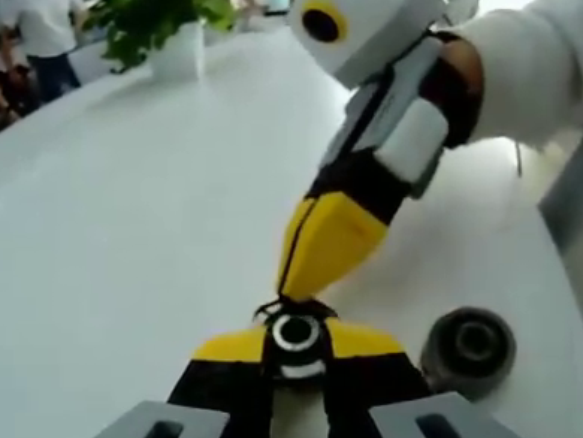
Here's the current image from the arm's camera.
The distance from the surface at (x=290, y=420) to the surface at (x=375, y=244) is 8.1 centimetres.
Weighing the metal wheel at (x=296, y=341) against the surface at (x=186, y=8) for camera distance, the nearer is the metal wheel at (x=296, y=341).
Of the surface at (x=160, y=219) and the surface at (x=287, y=238), the one sitting further away is the surface at (x=160, y=219).
In camera coordinates, the surface at (x=290, y=420) has a depth of 11.2 centimetres.
The surface at (x=375, y=244) is at a depth of 12.2 centimetres.
The distance between the camera and the surface at (x=232, y=202) comes out to 23.8 centimetres.
The surface at (x=417, y=103) sits 10.9 centimetres from the camera.
Measured in 3D, the distance from the metal wheel at (x=296, y=341) to the surface at (x=287, y=238) is 4.7 centimetres.
